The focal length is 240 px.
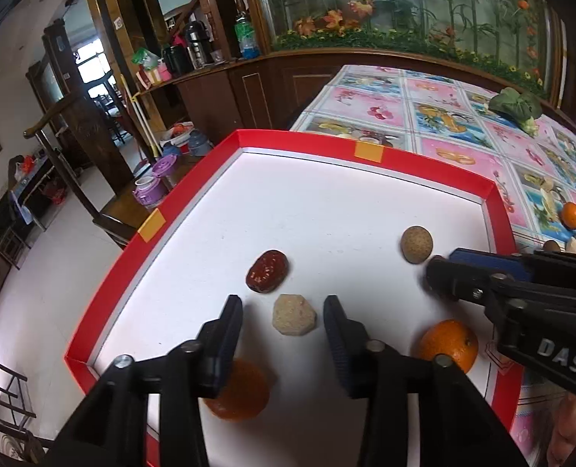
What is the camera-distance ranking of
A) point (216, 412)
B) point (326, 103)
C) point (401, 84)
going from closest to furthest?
point (216, 412) → point (326, 103) → point (401, 84)

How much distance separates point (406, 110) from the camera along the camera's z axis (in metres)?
0.312

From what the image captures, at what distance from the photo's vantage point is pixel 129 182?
0.844m

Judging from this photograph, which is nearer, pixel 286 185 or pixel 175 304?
pixel 175 304

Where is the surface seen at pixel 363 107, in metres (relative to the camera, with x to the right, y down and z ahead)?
(0.117, -0.197, 0.320)

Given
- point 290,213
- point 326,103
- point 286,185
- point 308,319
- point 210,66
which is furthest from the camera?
point 210,66

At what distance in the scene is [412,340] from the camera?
110 millimetres

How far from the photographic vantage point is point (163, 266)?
161mm

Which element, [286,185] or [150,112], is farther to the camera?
[150,112]

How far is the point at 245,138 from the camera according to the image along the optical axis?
0.232 meters

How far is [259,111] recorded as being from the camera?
1.350 metres

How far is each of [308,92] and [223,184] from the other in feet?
4.245

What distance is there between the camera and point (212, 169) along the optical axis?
0.693 feet

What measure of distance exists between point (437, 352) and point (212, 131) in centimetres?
170.7

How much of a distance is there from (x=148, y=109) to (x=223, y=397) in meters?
2.142

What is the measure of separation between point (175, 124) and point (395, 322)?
2061mm

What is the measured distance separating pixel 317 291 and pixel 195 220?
11.7 centimetres

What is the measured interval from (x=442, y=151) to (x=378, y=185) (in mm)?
130

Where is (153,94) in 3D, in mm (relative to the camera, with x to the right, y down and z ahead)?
(-1060, -1123, 1434)

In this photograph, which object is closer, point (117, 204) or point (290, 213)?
point (290, 213)

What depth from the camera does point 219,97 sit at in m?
1.251

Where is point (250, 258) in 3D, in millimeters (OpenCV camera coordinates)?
(-25, 17, 158)

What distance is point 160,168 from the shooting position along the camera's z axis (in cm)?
43.6
